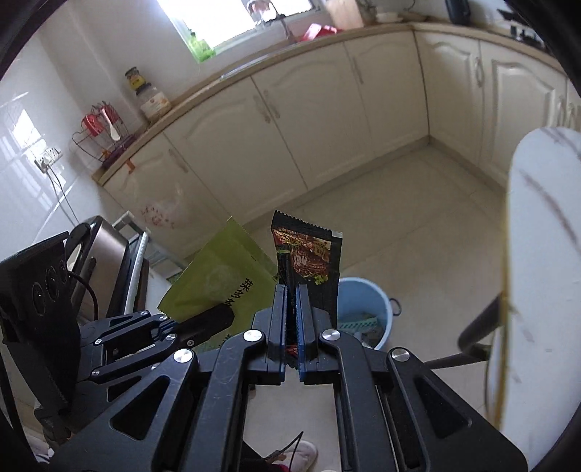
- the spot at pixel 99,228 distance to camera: 46.8 centimeters
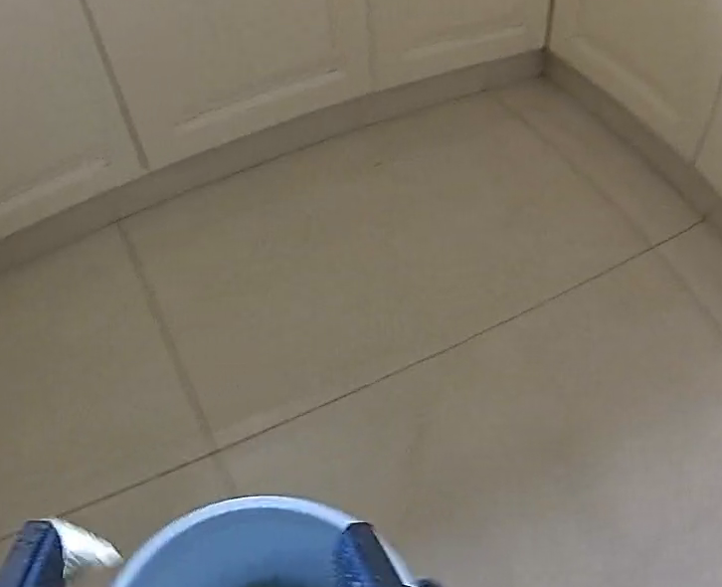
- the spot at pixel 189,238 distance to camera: 93.1 centimeters
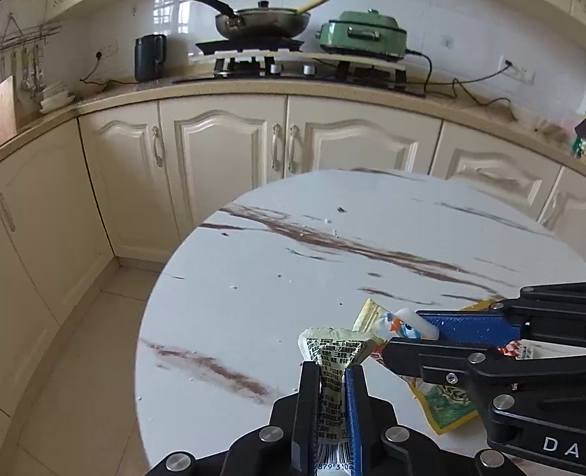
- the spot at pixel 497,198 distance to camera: 73.2 centimeters
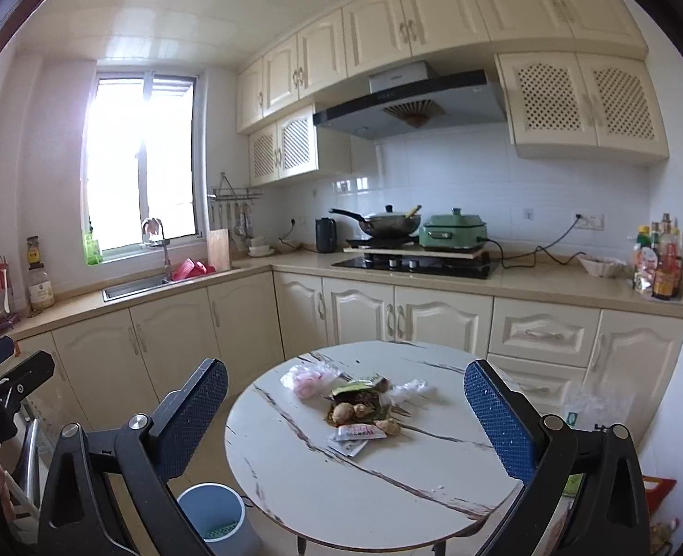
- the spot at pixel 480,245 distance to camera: 103.2 centimeters
